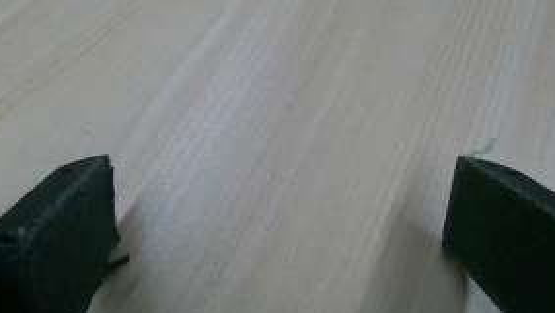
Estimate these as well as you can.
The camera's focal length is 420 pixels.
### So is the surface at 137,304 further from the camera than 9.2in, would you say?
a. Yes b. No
b.

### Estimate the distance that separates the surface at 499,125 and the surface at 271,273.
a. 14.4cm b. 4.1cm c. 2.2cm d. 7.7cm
d.

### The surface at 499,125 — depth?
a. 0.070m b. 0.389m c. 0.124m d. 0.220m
c.

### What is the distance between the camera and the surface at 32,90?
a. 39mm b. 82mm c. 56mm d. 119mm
d.

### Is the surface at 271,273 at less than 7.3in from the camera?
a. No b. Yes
b.

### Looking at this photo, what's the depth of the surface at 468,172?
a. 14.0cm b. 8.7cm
b.

